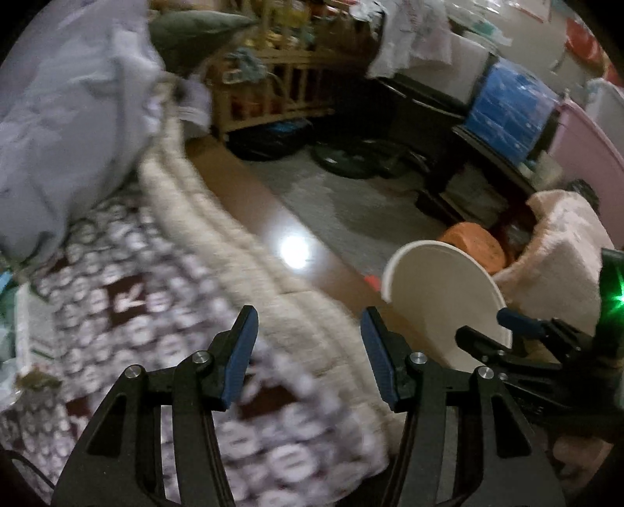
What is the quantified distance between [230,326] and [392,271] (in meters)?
0.250

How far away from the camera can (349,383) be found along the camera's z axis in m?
0.142

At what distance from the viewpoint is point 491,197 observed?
73.9 cm

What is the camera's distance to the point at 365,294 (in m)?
0.213

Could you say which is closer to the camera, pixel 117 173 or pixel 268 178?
pixel 117 173

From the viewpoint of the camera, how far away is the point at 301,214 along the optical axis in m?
0.902

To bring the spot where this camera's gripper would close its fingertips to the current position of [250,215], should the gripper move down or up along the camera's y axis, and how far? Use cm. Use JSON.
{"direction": "up", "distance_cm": 7.7}

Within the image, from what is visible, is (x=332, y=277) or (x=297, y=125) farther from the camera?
(x=297, y=125)

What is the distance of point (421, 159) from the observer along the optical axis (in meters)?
1.163

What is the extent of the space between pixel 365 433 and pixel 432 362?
0.291ft

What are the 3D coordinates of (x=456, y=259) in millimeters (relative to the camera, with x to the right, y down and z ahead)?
(278, 8, 392)

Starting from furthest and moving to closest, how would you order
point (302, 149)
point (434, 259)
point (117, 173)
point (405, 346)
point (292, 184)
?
point (302, 149) → point (292, 184) → point (434, 259) → point (117, 173) → point (405, 346)

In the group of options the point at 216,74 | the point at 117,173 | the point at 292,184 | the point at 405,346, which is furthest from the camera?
the point at 292,184

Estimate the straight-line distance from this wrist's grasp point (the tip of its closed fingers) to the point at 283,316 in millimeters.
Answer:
32

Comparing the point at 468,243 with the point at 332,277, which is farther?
the point at 468,243

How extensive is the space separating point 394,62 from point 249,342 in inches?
40.22

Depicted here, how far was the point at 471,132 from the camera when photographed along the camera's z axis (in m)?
0.677

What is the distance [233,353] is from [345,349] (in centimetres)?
9.6

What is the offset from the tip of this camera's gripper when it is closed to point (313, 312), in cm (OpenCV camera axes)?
(0.4, 0.6, 3.7)

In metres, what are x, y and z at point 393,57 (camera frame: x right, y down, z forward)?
(0.320, -0.744, 0.632)

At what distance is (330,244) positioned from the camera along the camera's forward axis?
838mm

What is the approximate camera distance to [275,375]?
0.438 ft

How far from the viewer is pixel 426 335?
517 millimetres

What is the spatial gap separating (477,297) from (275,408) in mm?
431

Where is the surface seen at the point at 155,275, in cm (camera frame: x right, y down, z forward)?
(-14.7, 2.0, 19.7)

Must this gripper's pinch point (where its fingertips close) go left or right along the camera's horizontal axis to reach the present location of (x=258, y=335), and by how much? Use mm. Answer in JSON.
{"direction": "left", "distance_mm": 32}

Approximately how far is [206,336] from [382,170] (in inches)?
46.55
